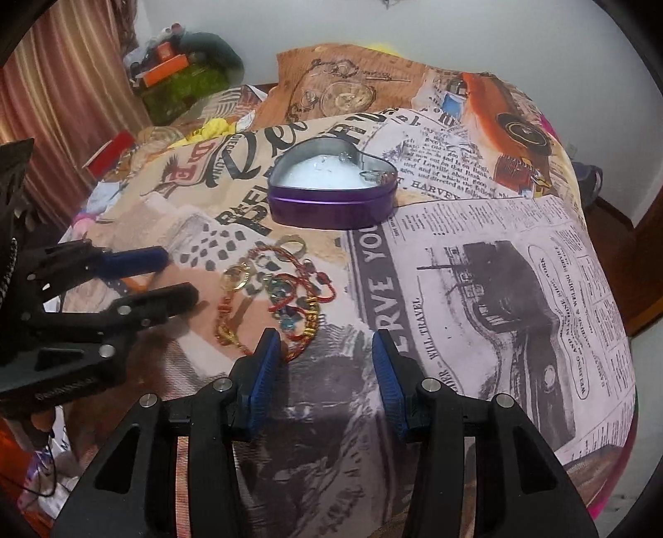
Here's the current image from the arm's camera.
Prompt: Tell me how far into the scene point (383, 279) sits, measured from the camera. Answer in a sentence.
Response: The estimated depth of point (383, 279) from the camera is 6 in.

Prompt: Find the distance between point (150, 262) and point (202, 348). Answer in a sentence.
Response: The estimated distance from point (202, 348) to point (150, 262) is 3 in.

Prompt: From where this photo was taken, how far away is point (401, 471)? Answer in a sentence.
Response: Relative to the camera, point (401, 471) sits at a depth of 3 in.

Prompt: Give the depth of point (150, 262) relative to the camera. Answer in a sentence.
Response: Point (150, 262) lies at roughly 6 in from the camera.

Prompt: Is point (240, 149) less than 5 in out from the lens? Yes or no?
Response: No.

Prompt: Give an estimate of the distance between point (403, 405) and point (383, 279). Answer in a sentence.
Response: The Euclidean distance from point (403, 405) to point (383, 279) measures 4 in.

